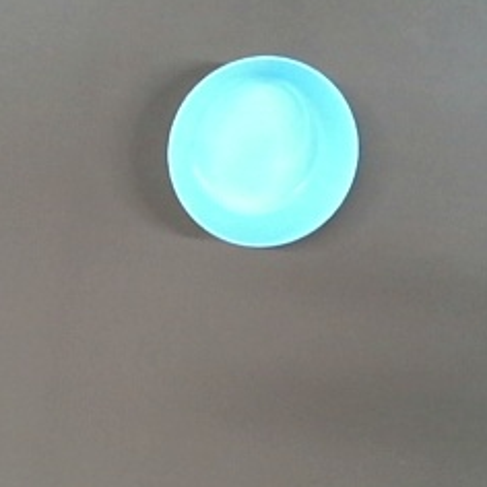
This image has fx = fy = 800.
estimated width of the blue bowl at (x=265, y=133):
4.8 in
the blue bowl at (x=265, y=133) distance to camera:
21.1 in
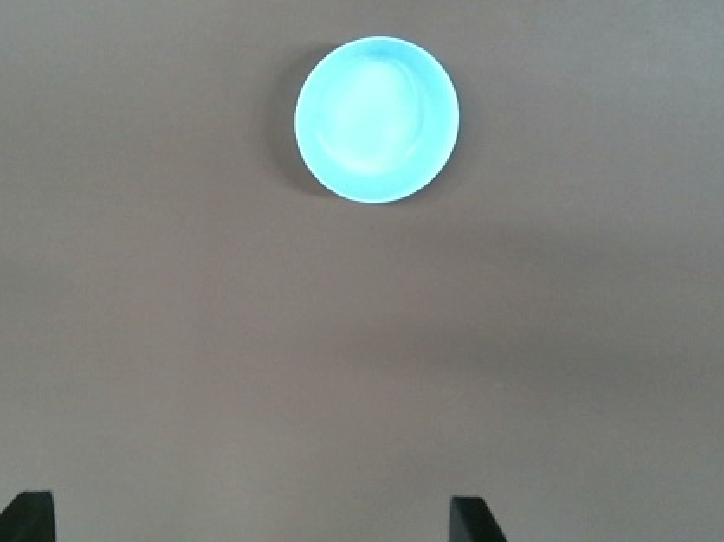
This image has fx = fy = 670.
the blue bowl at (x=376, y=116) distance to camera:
20.7 in
